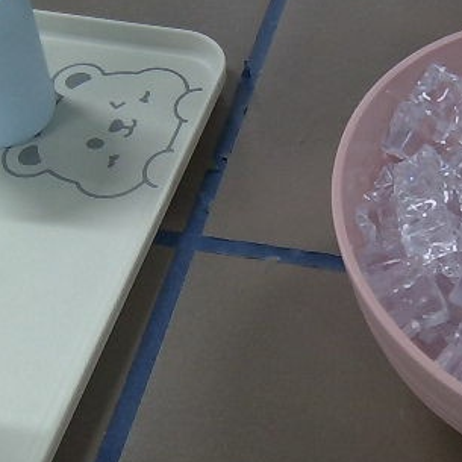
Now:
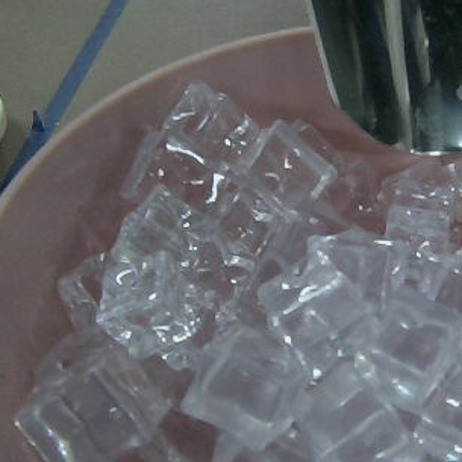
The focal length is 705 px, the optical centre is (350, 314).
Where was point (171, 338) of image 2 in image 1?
[435, 240]
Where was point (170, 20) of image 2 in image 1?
out of view
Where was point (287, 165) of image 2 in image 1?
out of view
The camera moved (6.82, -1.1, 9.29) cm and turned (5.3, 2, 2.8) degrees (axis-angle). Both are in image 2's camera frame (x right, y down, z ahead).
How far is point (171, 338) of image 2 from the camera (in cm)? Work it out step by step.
In image 1: (435, 240)
Lens distortion: small
Without the rotation = (435, 240) rotated by (-5.3, -2, -2.8) degrees = (408, 302)
Parallax in x = 408 - 171 = 237 px
Pixels from centre = 408 - 350 = 58 px
Depth = (focal length × move right - pixels from centre × move ahead) / parallax = (705 × 6.82 - 58 × 9.29) / 237 = (4808.1 - 538.82) / 237 = 4269.28 / 237 = 18.0 cm
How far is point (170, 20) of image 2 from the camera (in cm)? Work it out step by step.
In image 1: out of view, so can't triangulate
Depth by eye ≈ 40.2 cm
